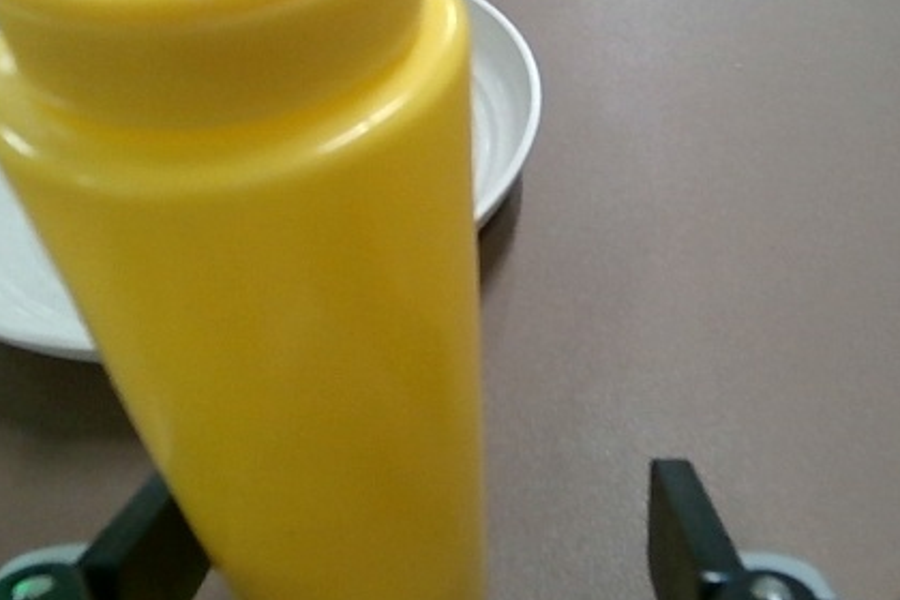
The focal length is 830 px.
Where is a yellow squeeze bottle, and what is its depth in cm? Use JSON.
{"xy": [223, 80], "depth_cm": 6.8}
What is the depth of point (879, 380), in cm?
20.9
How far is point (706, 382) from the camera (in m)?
0.209
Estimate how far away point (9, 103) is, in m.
0.076
